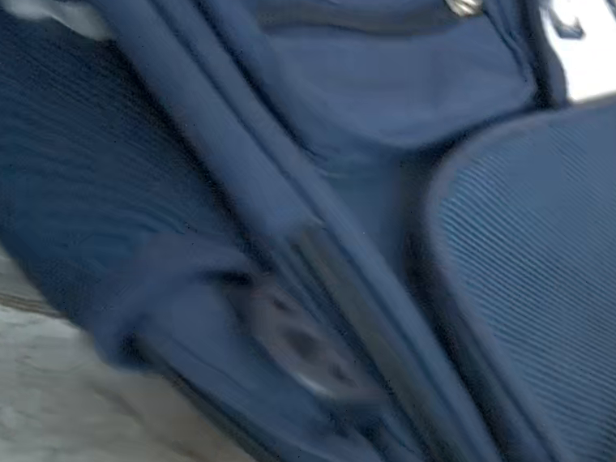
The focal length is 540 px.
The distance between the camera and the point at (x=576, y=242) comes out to 163 millimetres.
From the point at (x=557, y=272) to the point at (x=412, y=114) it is 61 millimetres.
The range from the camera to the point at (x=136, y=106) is 141 millimetres.
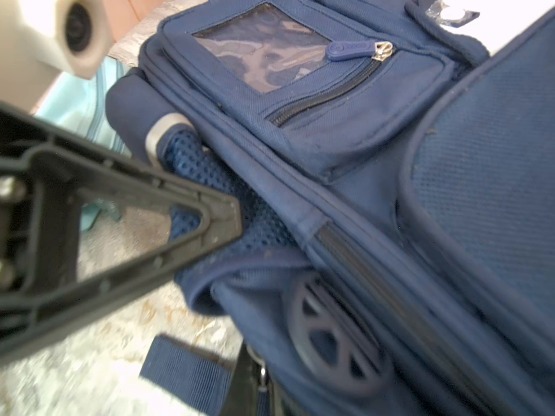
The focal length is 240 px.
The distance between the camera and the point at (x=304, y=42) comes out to 180 millimetres.
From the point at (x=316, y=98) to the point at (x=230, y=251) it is 102 millimetres.
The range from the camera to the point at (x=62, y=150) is 66 millimetres.
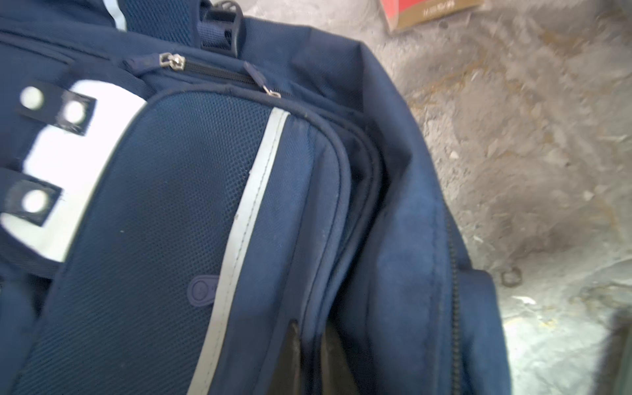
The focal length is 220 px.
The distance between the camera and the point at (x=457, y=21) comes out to 188 millimetres.
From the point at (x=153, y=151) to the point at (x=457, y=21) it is 253 millimetres.
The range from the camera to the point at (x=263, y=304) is 104 millimetres.
